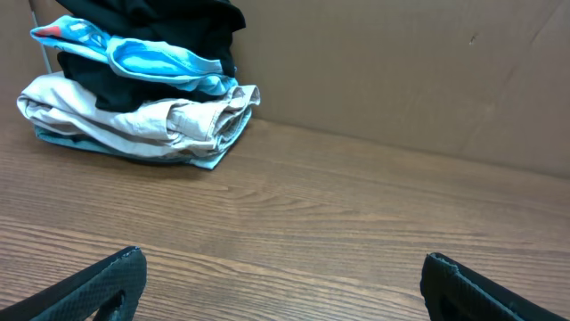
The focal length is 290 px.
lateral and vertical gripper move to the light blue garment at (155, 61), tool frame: 6 inches left; 1 inch up
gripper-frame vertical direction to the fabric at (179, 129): down
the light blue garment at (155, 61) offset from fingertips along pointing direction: 11 inches
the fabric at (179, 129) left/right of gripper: left
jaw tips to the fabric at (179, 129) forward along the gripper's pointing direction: 11 inches
